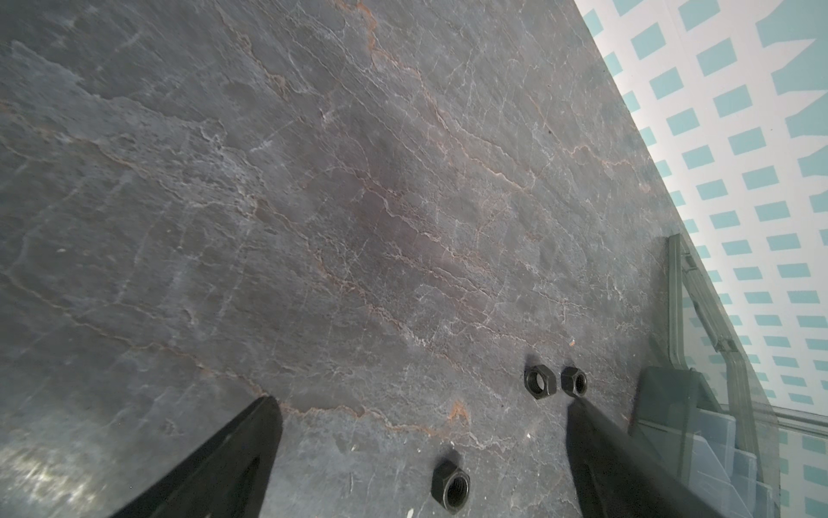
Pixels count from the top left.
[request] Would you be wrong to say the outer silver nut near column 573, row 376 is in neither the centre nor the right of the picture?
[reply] yes
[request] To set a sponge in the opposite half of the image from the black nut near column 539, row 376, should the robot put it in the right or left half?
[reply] left
